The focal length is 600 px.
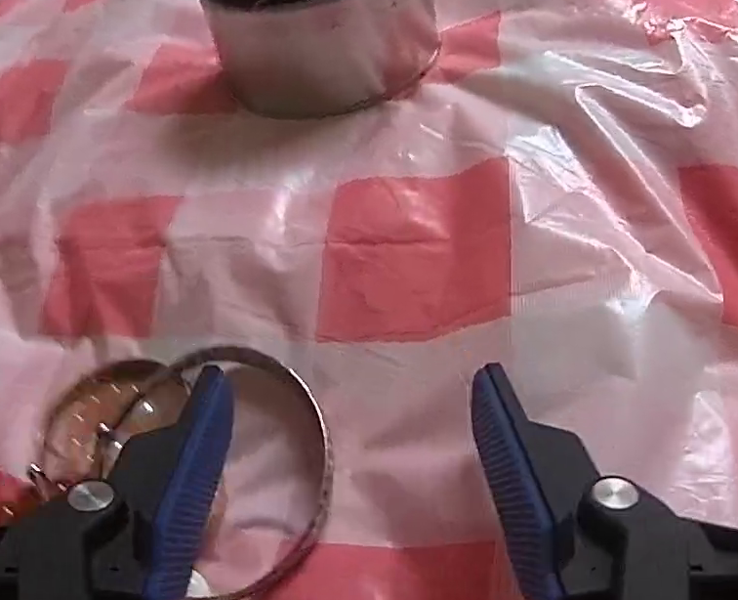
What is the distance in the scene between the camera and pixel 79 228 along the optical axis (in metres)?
0.212

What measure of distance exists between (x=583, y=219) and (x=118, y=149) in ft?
0.609

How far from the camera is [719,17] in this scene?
18.2cm

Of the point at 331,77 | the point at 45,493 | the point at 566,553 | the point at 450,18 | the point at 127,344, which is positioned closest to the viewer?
the point at 566,553

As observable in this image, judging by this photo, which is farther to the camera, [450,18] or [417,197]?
[450,18]

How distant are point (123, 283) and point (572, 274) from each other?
14.1 centimetres

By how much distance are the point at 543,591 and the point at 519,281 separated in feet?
0.296

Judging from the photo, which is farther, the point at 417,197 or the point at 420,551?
the point at 417,197

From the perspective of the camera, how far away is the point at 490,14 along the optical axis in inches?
9.13

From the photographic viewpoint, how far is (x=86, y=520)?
73 millimetres

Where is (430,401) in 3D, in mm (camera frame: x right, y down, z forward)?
(15, 25, 144)

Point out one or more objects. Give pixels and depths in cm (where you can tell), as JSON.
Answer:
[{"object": "red-and-white checked plastic sheet", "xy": [642, 264], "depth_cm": 14.2}, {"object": "silver bangle", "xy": [325, 459]}, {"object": "round metal tin", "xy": [320, 20], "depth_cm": 19.5}]

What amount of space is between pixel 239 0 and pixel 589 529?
0.811 feet

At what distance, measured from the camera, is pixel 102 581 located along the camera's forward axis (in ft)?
0.219

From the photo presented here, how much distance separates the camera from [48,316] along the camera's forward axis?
197 mm

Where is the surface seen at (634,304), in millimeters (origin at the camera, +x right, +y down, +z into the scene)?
(63, 2, 133)

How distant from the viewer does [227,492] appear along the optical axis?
14.8cm

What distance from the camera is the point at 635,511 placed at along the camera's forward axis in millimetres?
77
